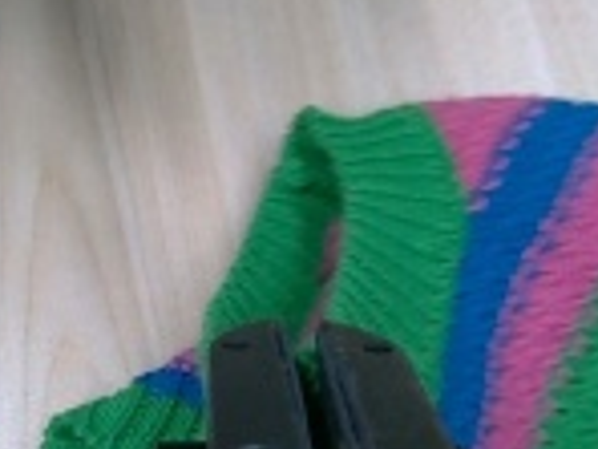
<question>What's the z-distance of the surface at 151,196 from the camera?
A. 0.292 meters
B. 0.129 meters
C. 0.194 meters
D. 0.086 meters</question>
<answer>C</answer>
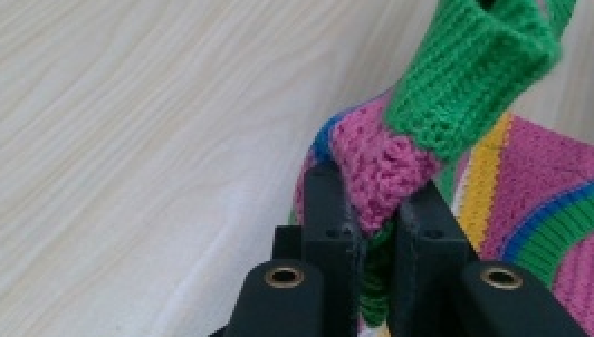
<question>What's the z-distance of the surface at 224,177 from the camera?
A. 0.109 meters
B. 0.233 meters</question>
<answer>B</answer>
